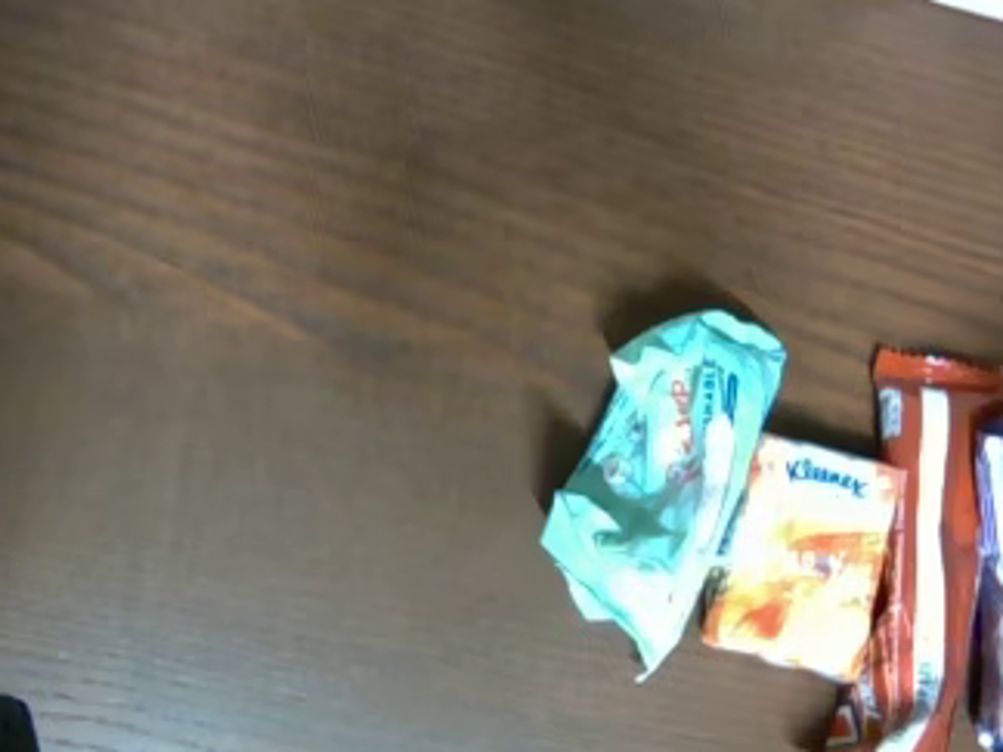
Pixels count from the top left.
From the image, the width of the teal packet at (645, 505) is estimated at 5 cm.
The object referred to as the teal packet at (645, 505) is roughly 11 cm long.
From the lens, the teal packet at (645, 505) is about 32 cm away.
